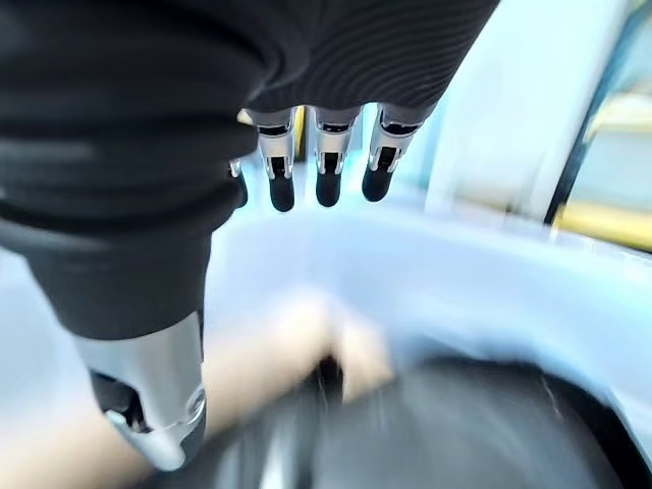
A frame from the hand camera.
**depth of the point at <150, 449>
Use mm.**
Approximately 93 millimetres.

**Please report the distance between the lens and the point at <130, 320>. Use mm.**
Approximately 70 millimetres.

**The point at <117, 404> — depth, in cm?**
Approximately 8.2 centimetres.

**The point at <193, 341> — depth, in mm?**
Approximately 82 millimetres.

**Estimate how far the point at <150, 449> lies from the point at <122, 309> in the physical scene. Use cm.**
Approximately 5.2 centimetres.

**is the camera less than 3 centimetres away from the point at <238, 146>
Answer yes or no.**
No.

